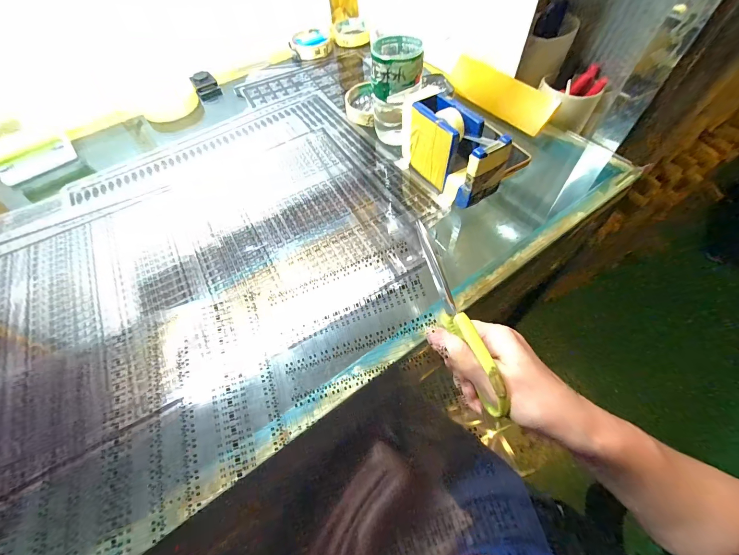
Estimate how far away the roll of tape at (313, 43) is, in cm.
63.3
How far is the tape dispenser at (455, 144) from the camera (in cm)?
36.7
